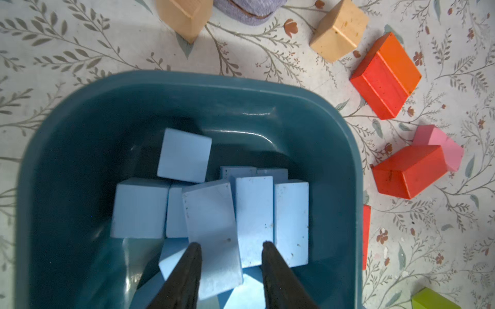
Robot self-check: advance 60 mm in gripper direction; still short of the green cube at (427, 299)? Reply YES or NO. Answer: NO.
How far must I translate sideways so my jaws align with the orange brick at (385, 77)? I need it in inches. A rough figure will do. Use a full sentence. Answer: Taken left-right from the claw, the orange brick at (385, 77) is located 6 in to the right.
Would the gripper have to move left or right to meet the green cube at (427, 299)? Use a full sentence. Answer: To grasp the green cube at (427, 299), the jaws have to slide right.
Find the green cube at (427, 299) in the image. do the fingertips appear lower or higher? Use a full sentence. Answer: The fingertips are higher in the image.
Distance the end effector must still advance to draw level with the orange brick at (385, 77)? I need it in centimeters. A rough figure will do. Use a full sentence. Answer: In the gripper's forward direction, the gap from the tips to the orange brick at (385, 77) measures 12 cm.
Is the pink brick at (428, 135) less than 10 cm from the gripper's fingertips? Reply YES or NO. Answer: NO.
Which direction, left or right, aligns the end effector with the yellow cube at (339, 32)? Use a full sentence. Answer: To bring the tool in line with the yellow cube at (339, 32), nudge it right.
